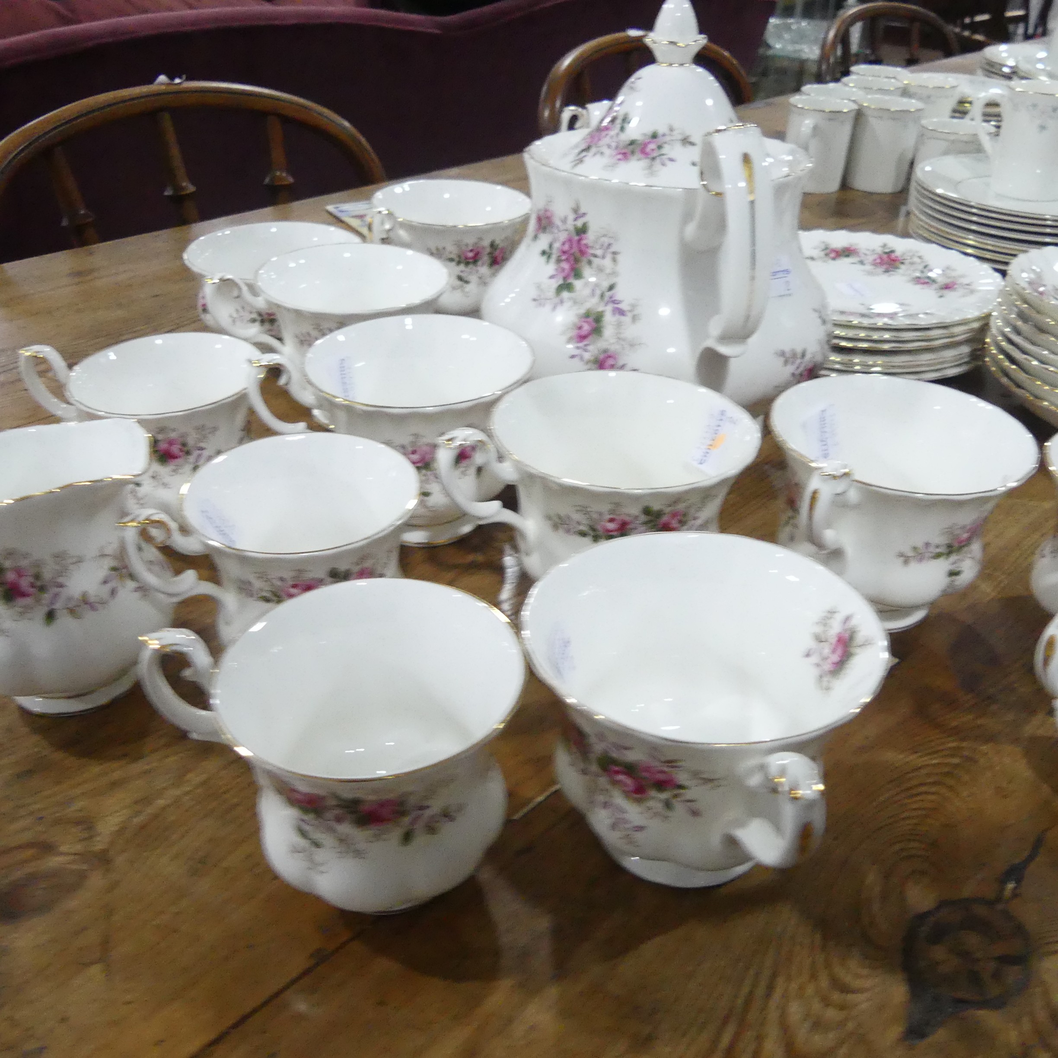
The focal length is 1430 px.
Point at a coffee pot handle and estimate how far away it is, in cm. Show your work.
Pixel: (734, 232)
Edge pixels: (732, 126), (738, 355)
Size in the image = √((738 − 732)² + (355 − 126)²) = 229 px
Physical size ≈ 9.2 cm
Depth = focal length × physical size / size in the image = 1430 × 9.2 / 229 = 57.4 cm
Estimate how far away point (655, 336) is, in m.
0.63
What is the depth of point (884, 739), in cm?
53.4
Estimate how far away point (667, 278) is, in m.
0.63
